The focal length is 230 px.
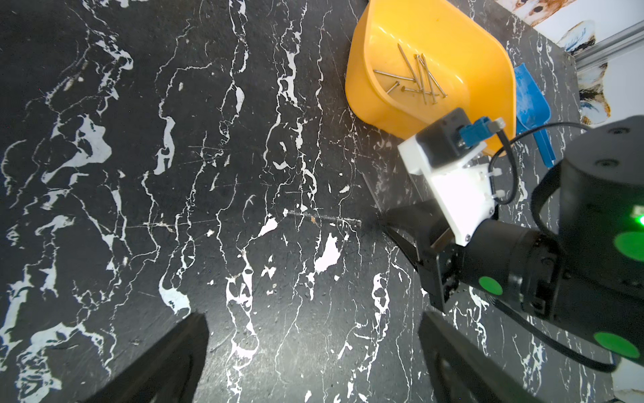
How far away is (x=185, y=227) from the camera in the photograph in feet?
0.666

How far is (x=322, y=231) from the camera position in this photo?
0.823 ft

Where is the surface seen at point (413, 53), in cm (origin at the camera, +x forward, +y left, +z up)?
(33.0, -14.5, 19.6)

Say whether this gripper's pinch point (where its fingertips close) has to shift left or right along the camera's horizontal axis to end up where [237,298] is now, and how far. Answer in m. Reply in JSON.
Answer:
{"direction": "left", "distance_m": 0.072}

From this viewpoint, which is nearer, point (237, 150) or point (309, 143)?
point (237, 150)

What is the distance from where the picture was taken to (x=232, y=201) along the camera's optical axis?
0.722ft

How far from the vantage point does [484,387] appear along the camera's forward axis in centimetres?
6.4

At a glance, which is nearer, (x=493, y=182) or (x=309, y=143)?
(x=493, y=182)

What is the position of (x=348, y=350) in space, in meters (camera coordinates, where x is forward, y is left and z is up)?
(0.246, -0.037, -0.157)

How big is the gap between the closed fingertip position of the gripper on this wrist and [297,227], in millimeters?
148

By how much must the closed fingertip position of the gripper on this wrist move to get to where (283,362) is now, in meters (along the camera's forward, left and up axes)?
(0.124, 0.030, -0.101)

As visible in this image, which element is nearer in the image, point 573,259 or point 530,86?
point 573,259

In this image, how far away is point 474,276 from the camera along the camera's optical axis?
0.610 ft

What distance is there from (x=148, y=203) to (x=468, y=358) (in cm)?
23.2

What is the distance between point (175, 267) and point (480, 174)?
0.264m

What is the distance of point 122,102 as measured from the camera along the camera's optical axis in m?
0.197

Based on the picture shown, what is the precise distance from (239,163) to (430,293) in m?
0.214

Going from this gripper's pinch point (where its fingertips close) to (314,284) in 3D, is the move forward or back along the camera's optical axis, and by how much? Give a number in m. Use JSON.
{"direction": "forward", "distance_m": 0.145}

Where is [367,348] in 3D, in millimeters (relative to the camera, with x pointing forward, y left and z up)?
(254, -60, -160)

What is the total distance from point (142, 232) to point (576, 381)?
26.99 inches

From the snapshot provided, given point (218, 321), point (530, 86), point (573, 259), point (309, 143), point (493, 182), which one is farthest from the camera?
point (530, 86)

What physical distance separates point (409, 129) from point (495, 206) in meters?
0.118

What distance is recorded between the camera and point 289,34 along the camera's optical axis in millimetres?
266

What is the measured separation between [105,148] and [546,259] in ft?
1.141

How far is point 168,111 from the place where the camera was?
0.209 m

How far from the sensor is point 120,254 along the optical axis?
18.3cm

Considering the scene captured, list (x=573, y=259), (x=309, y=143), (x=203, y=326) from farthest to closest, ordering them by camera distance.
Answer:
(x=309, y=143) > (x=573, y=259) > (x=203, y=326)
